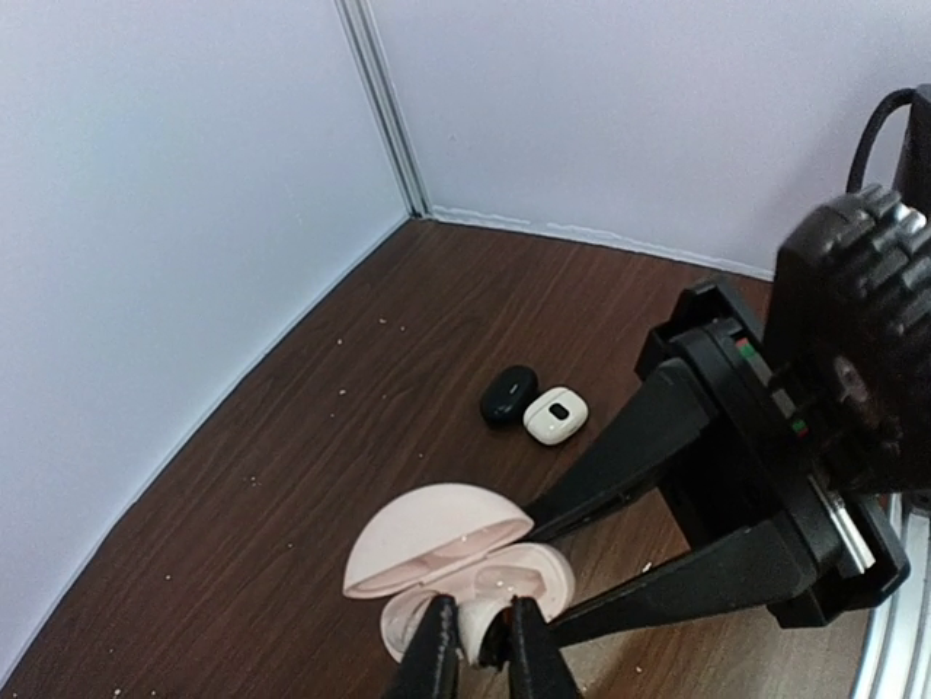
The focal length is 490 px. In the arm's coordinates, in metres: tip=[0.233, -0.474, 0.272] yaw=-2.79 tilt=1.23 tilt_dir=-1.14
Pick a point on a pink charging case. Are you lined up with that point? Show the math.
Pink charging case: at (438, 539)
Spot straight below the gripper: (487, 623)
Offset right in the picture ≈ -0.007 m
Offset up in the picture ≈ 0.014 m
Picture right, in the arm's axes = (cos(yaw), sin(yaw)) = (cos(-2.79), sin(-2.79)) = (-0.939, -0.344)
Picture up, in the arm's axes = (-sin(yaw), cos(yaw)) = (0.344, -0.939)
Move = offset right × picture right + offset up × picture up = -0.007 × (-0.939, -0.344) + 0.014 × (0.344, -0.939) = (0.011, -0.011) m
Target = tip + move = (0.233, -0.474) + (0.011, -0.011) = (0.244, -0.485) m
Length of the move = √(0.011² + (-0.011)²) = 0.016 m
Lined up (within 0.02 m)? 0.016 < 0.02, so yes
